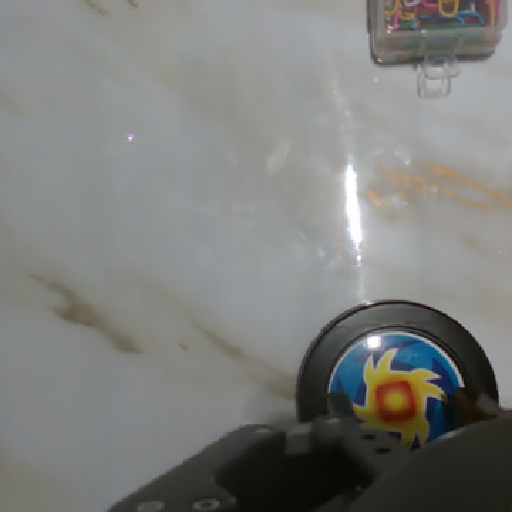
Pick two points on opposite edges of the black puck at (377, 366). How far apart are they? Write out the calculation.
True size ≈ 7.0 cm
Edges: (309, 350), (497, 395)
Apparent size = sqrt((497 - 309)^2 + (395 - 350)^2) = 193 px
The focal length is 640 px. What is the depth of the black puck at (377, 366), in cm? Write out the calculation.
Distance = focal length * true size / apparent size = 640 * 7.0 / 193 = 23.2 cm
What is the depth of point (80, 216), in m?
0.273
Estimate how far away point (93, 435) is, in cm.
26.5
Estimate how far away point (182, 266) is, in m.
0.269
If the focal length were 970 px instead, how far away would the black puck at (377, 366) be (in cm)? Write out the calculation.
Distance = focal length * true size / apparent size = 970 * 7.0 / 193 = 35.2 cm
